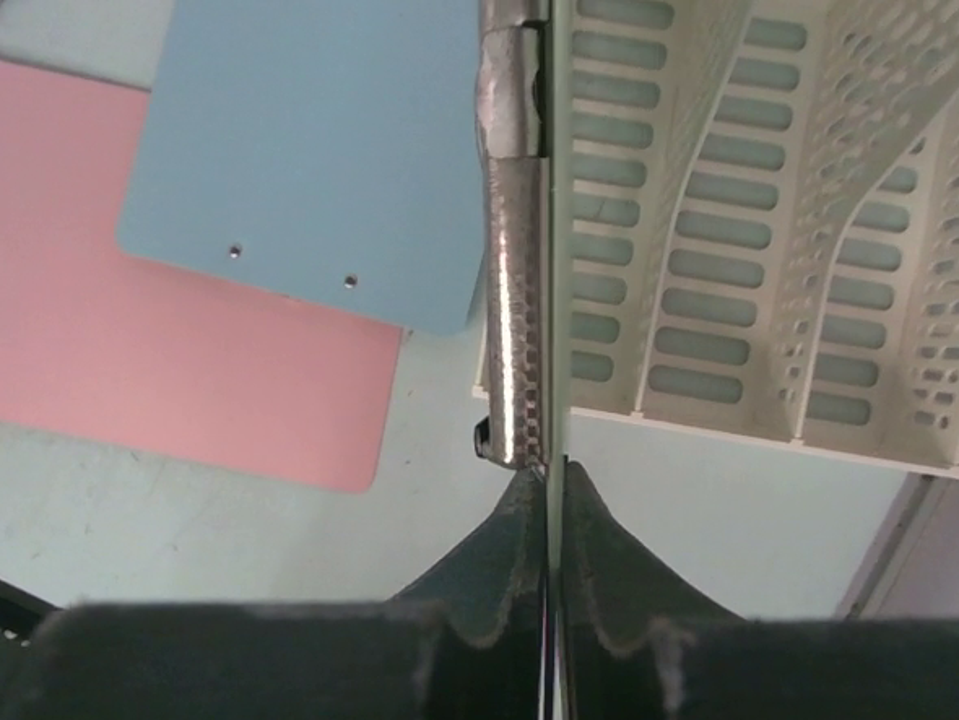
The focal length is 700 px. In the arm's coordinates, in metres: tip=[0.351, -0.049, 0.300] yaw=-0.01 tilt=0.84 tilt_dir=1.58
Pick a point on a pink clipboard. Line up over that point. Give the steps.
Pink clipboard: at (67, 337)
Where the gripper would land: (562, 394)
Gap right in the image ≈ -0.311 m
Gap up in the image ≈ 0.035 m
Image right, in the arm's axes = (cos(yaw), sin(yaw)) = (cos(-0.01), sin(-0.01)) = (1.000, -0.010)
Image up, in the arm's axes = (-sin(yaw), cos(yaw)) = (0.010, 1.000)
Move = gap right * image right + gap up * image up = -0.311 * (1.000, -0.010) + 0.035 * (0.010, 1.000) = (-0.311, 0.038) m
Goal = tip + move = (0.351, -0.049) + (-0.311, 0.038) = (0.040, -0.011) m
Distance to move = sqrt((-0.311)^2 + 0.038^2) = 0.313 m
Lined up before the move (within 0.02 m)? 0.313 >= 0.02, so no
